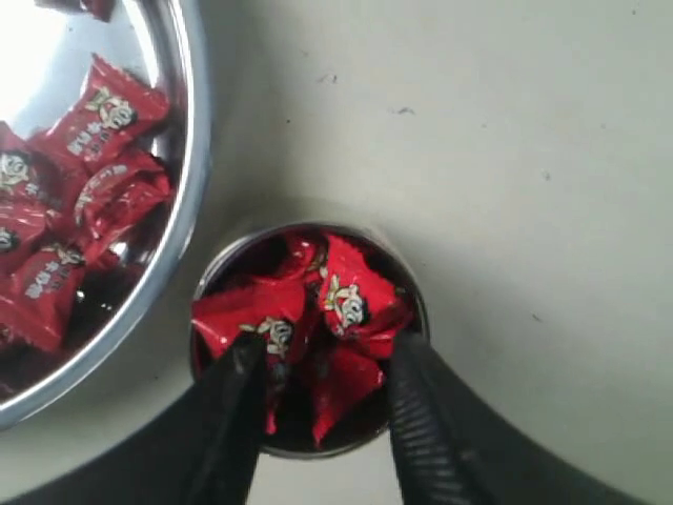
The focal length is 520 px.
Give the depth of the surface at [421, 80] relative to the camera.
21.0 centimeters
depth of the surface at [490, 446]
7.3 centimeters
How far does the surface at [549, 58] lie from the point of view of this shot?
21.4 centimeters
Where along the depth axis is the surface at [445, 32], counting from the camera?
20.9 centimeters
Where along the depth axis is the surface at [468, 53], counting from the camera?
21.1 centimeters
